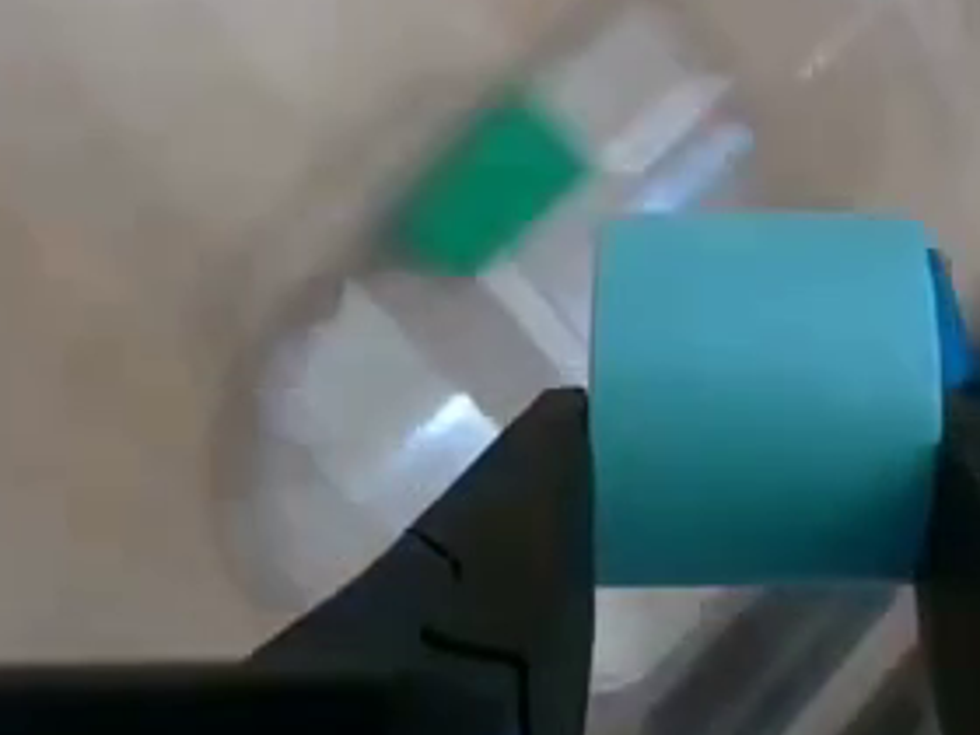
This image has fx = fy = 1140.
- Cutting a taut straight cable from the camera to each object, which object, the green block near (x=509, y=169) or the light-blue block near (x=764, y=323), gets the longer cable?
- the green block
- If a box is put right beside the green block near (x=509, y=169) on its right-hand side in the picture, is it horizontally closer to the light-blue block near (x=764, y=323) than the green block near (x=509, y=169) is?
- yes
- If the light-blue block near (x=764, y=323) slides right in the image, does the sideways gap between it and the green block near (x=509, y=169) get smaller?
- no
